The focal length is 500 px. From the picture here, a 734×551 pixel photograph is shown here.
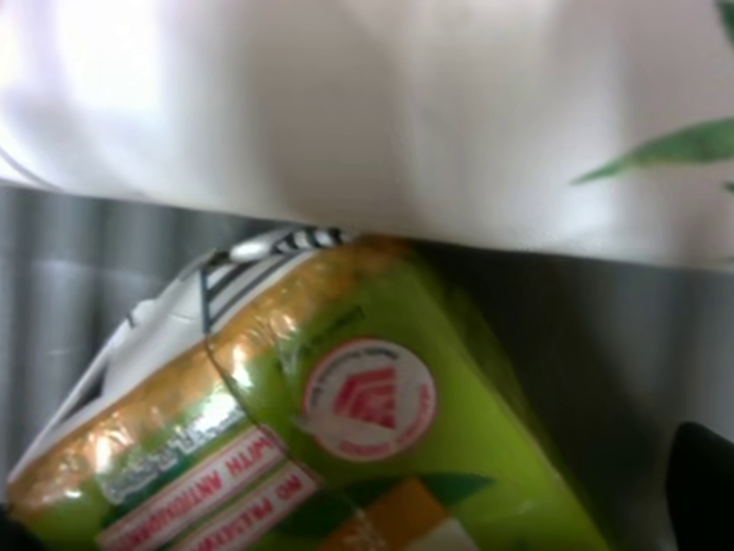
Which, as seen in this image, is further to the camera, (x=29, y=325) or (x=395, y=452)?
(x=29, y=325)

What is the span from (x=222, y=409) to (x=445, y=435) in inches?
1.11

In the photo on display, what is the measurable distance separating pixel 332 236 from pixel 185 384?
27 millimetres

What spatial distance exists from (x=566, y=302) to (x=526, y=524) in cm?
4.5

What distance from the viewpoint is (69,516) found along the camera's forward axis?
65 mm

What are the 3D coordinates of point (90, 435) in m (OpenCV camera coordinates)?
(-0.034, 0.020, 0.065)

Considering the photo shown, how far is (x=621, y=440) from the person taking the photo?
9.6 cm

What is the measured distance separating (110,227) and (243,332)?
0.049m

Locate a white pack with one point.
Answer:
(381, 107)

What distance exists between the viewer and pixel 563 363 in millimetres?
96

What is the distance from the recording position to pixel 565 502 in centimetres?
6.5

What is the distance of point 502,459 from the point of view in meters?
0.064

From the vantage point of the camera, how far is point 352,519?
6.4 centimetres

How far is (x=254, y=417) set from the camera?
0.063 meters

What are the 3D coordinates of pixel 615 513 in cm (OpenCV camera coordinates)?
(5.1, 4.9, 9.8)

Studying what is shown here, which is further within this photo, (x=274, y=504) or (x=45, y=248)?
(x=45, y=248)

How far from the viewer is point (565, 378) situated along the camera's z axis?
96mm

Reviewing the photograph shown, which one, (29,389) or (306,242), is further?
(29,389)

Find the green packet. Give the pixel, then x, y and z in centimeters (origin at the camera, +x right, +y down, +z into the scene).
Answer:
(364, 446), at (0.0, 2.2, 6.3)
